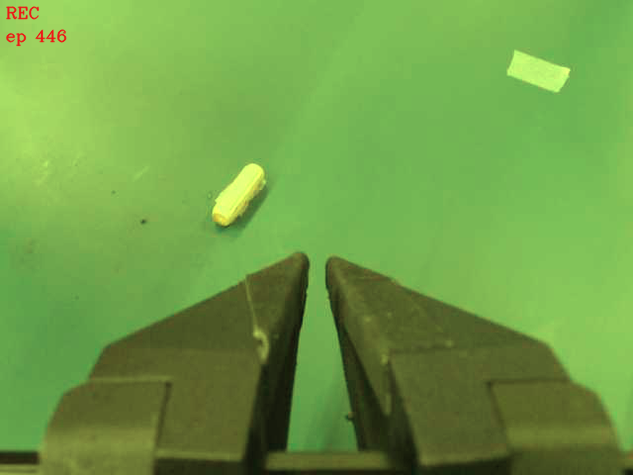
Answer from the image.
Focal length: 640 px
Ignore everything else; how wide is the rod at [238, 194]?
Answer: 0.010m
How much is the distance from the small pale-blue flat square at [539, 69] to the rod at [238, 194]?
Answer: 0.168m
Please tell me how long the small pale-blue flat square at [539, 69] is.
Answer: 0.028m
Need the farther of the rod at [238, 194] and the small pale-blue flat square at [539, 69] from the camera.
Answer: the small pale-blue flat square
